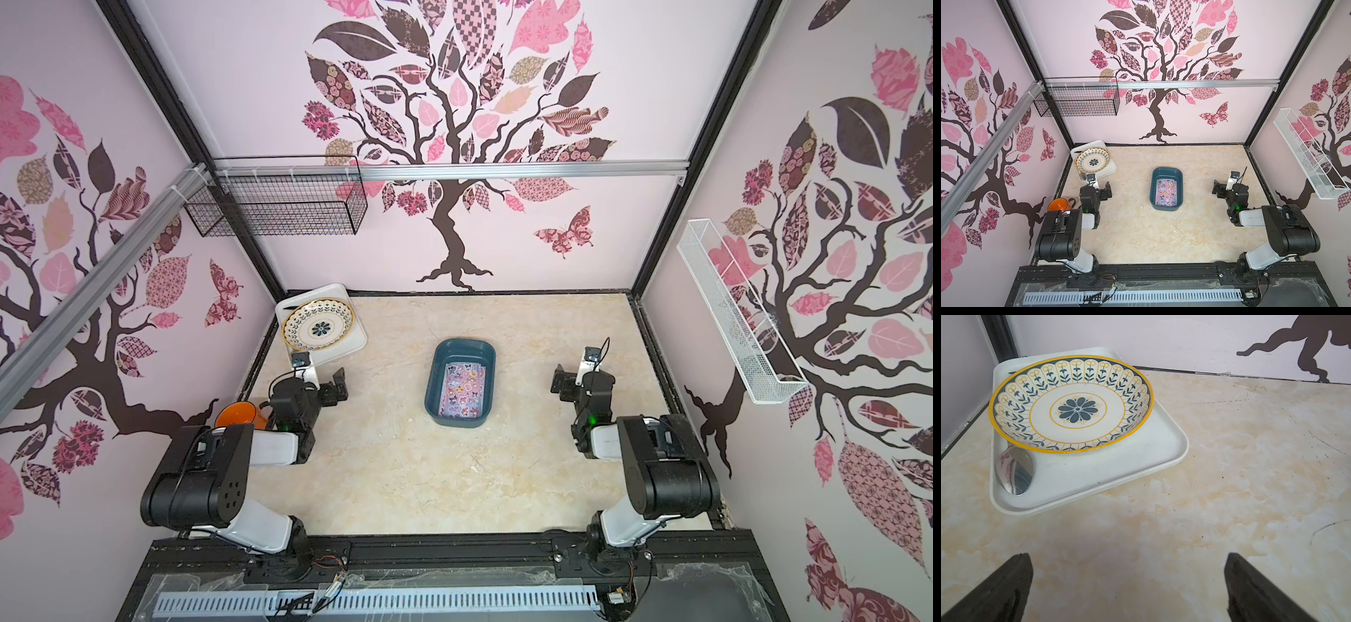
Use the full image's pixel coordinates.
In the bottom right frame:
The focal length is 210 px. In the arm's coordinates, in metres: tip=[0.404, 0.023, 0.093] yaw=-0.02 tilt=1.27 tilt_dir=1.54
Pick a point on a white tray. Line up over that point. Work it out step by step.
White tray: pixel (1113, 463)
Where the gripper would land: (1120, 607)
Error right in the image ≈ -0.008 m
Error up in the image ≈ 0.125 m
Image right, in the arm's axes = (cos(yaw), sin(yaw)) = (cos(-0.02), sin(-0.02)) = (1.000, -0.020)
Image up, in the arm's axes = (-sin(yaw), cos(yaw)) = (0.020, 1.000)
Move = error right × image right + error up × image up = -0.008 × (1.000, -0.020) + 0.125 × (0.020, 1.000) = (-0.005, 0.125) m
Goal = tip + move = (0.404, 0.023) + (-0.005, 0.125) = (0.399, 0.148) m
Distance to move = √((-0.005)² + 0.125²) = 0.125 m
Lined up before the move (within 0.02 m)? 0.125 ≥ 0.02, so no
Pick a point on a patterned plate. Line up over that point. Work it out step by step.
Patterned plate: pixel (1071, 405)
Where the gripper would land: (1120, 607)
Error right in the image ≈ -0.069 m
Error up in the image ≈ 0.215 m
Image right, in the arm's axes = (cos(yaw), sin(yaw)) = (cos(-0.02), sin(-0.02)) = (1.000, -0.020)
Image up, in the arm's axes = (-sin(yaw), cos(yaw)) = (0.020, 1.000)
Move = error right × image right + error up × image up = -0.069 × (1.000, -0.020) + 0.215 × (0.020, 1.000) = (-0.065, 0.216) m
Goal = tip + move = (0.404, 0.023) + (-0.065, 0.216) = (0.339, 0.239) m
Distance to move = √((-0.065)² + 0.216²) = 0.226 m
Lined up before the move (within 0.02 m)? 0.226 ≥ 0.02, so no
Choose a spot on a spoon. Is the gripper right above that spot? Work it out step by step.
Spoon: pixel (1015, 471)
Where the gripper would land: (1120, 607)
Error right in the image ≈ -0.111 m
Error up in the image ≈ 0.109 m
Image right, in the arm's axes = (cos(yaw), sin(yaw)) = (cos(-0.02), sin(-0.02)) = (1.000, -0.020)
Image up, in the arm's axes = (-sin(yaw), cos(yaw)) = (0.020, 1.000)
Move = error right × image right + error up × image up = -0.111 × (1.000, -0.020) + 0.109 × (0.020, 1.000) = (-0.109, 0.111) m
Goal = tip + move = (0.404, 0.023) + (-0.109, 0.111) = (0.295, 0.134) m
Distance to move = √((-0.109)² + 0.111²) = 0.156 m
Lined up (within 0.02 m)? 0.156 ≥ 0.02, so no
